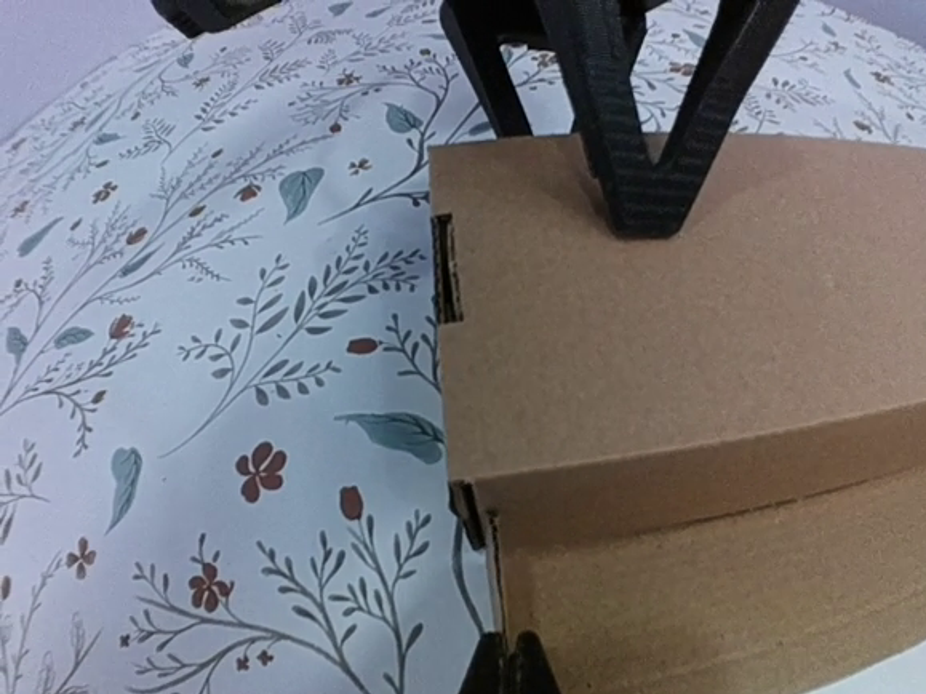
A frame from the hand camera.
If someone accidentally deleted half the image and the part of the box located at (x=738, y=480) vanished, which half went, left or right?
right
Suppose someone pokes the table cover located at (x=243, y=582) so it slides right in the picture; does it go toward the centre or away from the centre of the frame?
toward the centre
